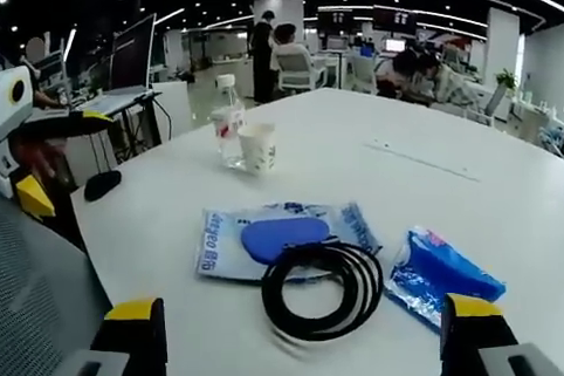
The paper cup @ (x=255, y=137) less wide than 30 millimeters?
no
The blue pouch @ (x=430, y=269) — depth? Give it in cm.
Depth: 23.1 centimeters.
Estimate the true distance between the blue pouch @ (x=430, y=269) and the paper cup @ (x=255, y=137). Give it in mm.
About 323 millimeters apart.
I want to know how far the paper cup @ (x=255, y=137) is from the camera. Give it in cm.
It's roughly 39.9 centimeters from the lens.
